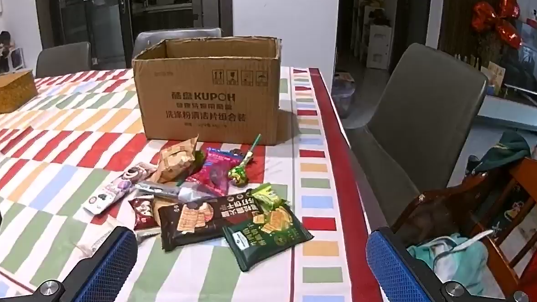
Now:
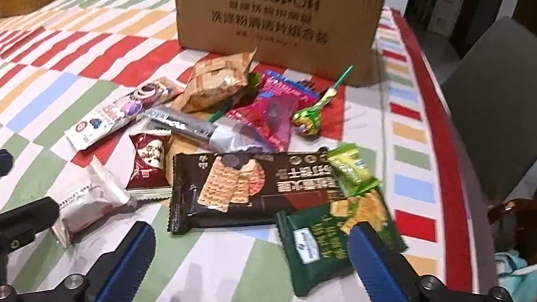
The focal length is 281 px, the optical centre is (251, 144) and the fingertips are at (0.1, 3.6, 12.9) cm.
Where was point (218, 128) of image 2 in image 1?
[182, 189]
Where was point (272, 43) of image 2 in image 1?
[209, 127]
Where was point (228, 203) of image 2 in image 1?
[194, 227]
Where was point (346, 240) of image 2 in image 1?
[265, 235]
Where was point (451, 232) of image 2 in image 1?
[347, 222]
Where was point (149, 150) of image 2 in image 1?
[143, 207]
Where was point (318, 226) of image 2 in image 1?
[246, 230]
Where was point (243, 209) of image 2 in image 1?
[204, 230]
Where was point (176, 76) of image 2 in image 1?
[149, 160]
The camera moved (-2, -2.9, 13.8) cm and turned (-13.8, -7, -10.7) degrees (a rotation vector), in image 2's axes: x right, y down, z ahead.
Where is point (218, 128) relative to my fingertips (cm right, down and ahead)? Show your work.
In image 1: (182, 189)
Lens distortion: small
With the camera's turn undone = (182, 189) rotated by (13.8, 7, 10.7) degrees = (217, 111)
Disparity in y = 111 − 128 = -17 px
Pixels from centre = 111 − 144 = -33 px
Depth = (focal length × move down − pixels from centre × move ahead) / disparity = (281 × (-2.9) − (-33) × 13.8) / (-17) = (-814.9 − (-455.4)) / (-17) = -359.5 / (-17) = 21.1 cm
Right of the camera = (x − centre x) × depth / focal length = (218 − 251) × 21.1 / 281 = -2.5 cm
Down from the camera = (y − centre y) × depth / focal length = (128 − 144) × 21.1 / 281 = -1.2 cm
From the fingertips = (right, down, depth) − fingertips = (-2.5, -1.2, 21.1) − (0.1, 3.6, 12.9) = (-2.6, -4.8, 8.2) cm
Between the fingers? no
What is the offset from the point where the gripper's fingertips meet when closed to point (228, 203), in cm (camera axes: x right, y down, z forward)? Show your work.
In image 1: (194, 227)
Lens distortion: too large to triangulate
Estimated depth ≈ 17.6 cm
Right of the camera = (x − centre x) × depth / focal length = (228 − 251) × 17.6 / 281 = -1.4 cm
Down from the camera = (y − centre y) × depth / focal length = (203 − 144) × 17.6 / 281 = 3.7 cm
From the fingertips = (right, down, depth) − fingertips = (-1.4, 3.7, 17.6) − (0.1, 3.6, 12.9) = (-1.5, 0.1, 4.7) cm
Between the fingers? no
